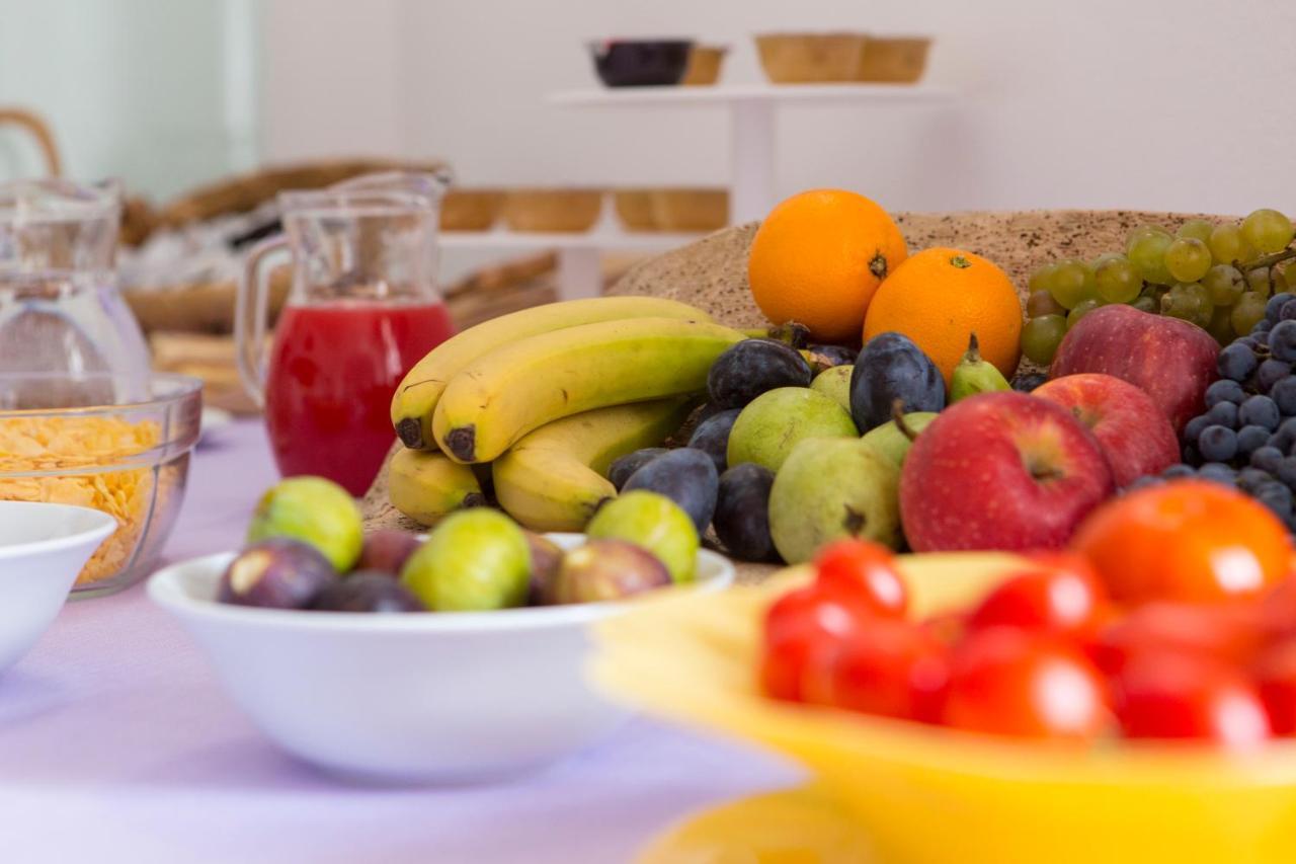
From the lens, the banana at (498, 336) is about 1064 millimeters away.
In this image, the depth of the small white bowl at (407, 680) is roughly 699 millimeters.
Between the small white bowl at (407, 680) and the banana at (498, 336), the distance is 383 millimeters.
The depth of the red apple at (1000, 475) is 823 millimeters.
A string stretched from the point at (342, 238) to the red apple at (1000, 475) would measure 475 millimeters.
